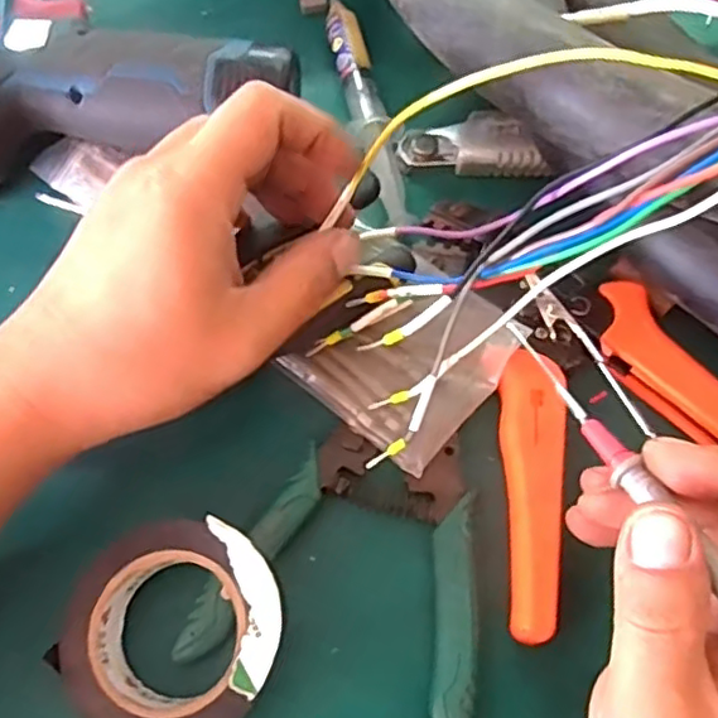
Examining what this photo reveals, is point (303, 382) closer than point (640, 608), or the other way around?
point (640, 608)

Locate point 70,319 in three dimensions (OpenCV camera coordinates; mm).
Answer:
(-85, -11, 229)

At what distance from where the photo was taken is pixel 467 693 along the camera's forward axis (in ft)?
0.81

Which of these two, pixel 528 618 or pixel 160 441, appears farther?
pixel 160 441

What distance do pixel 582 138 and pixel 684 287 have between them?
0.08 m

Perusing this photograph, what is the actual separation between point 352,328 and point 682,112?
0.457 feet

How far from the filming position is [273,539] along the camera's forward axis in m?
0.28

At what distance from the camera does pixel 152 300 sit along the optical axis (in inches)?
8.83

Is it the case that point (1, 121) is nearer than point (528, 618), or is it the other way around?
point (528, 618)

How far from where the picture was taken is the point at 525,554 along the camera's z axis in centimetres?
26.1

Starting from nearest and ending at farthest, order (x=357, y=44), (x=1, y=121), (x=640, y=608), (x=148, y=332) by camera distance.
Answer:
(x=640, y=608), (x=148, y=332), (x=1, y=121), (x=357, y=44)

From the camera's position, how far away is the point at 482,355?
0.30 metres

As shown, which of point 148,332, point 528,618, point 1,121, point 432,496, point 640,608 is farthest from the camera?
point 1,121

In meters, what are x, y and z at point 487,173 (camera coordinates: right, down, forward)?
(0.061, -0.087, 0.351)

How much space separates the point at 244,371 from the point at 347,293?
59mm

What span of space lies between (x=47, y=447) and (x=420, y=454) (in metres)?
0.13

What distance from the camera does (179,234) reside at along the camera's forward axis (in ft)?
0.74

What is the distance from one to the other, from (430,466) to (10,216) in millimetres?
222

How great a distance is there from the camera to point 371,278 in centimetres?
29.0

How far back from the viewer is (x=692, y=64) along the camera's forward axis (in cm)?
24.0

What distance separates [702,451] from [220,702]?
0.17 meters

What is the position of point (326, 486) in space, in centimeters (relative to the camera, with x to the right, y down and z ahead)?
(-1.2, 4.8, 28.3)

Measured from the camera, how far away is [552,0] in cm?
32.6
